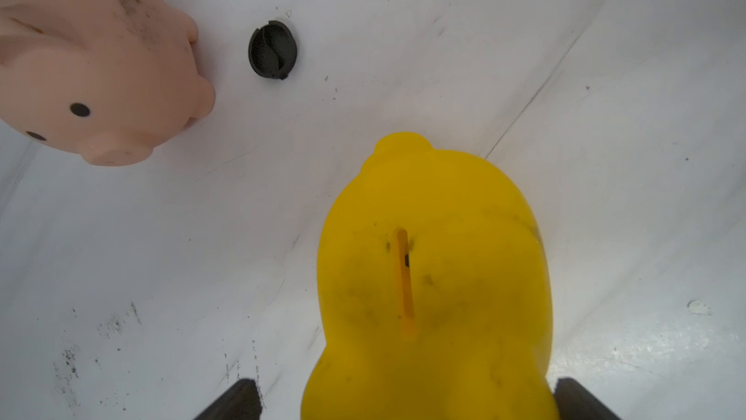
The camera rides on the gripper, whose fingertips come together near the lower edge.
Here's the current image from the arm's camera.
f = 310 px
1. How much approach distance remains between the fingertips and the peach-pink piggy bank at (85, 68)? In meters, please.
Estimated 0.107 meters.
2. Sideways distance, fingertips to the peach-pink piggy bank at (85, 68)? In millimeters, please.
160 millimeters left, roughly.
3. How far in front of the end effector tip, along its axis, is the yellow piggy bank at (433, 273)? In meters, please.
Looks like 0.014 meters.
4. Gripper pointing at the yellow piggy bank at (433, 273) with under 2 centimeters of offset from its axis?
No
